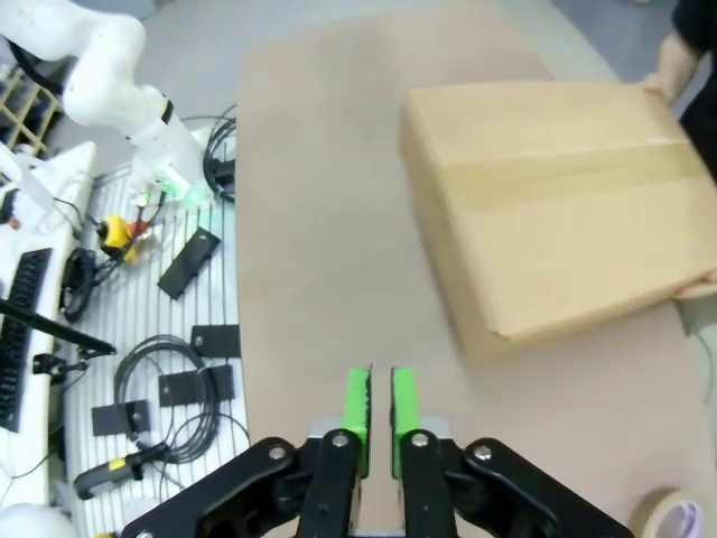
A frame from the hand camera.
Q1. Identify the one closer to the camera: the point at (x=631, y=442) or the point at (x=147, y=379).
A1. point at (x=631, y=442)

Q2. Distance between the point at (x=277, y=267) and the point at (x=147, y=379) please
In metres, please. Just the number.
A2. 0.378

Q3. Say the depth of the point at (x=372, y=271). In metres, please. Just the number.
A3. 0.536

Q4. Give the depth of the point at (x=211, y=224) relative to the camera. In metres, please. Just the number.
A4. 0.799

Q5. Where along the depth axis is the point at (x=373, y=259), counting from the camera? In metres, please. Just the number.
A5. 0.543

